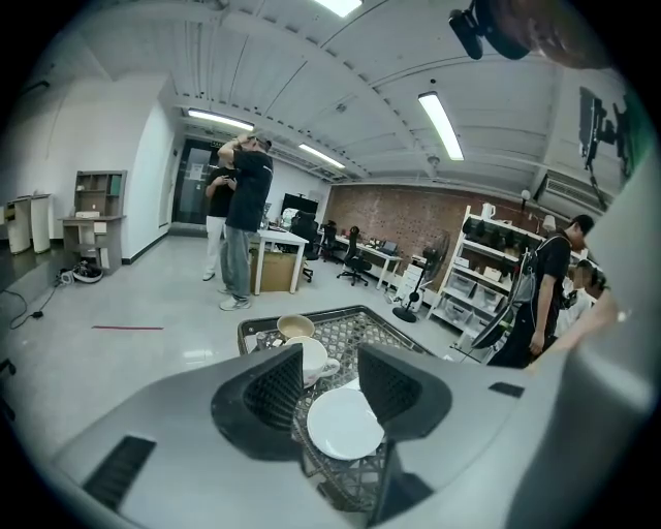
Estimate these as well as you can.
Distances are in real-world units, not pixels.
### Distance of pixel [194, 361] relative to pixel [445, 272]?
13.1 ft.

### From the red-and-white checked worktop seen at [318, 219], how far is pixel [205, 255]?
This photo doesn't show any red-and-white checked worktop.

